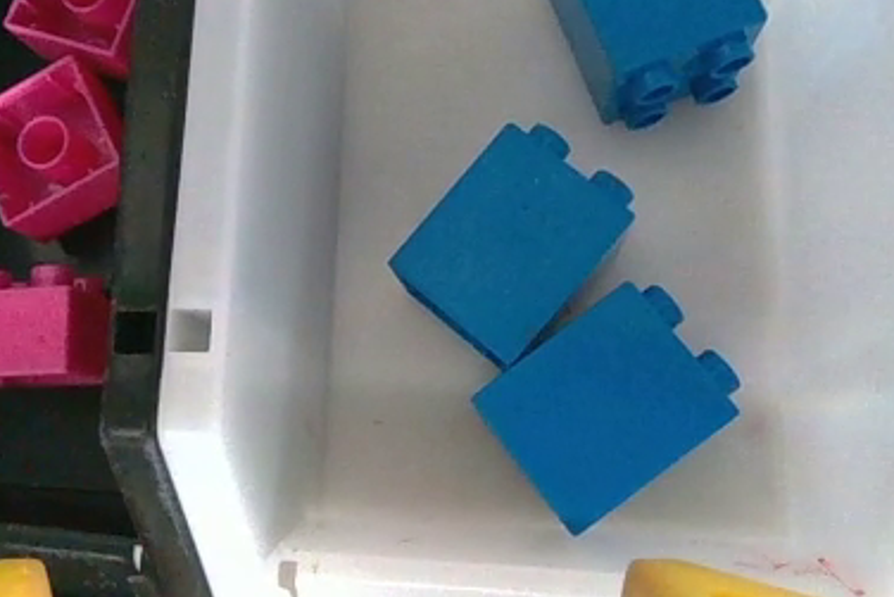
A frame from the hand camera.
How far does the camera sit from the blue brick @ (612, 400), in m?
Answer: 0.174 meters.
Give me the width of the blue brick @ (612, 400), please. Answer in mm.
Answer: 38 millimeters.
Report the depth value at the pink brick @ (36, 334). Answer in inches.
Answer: 7.9 inches.
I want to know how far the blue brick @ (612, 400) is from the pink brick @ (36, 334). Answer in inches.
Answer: 4.7 inches.
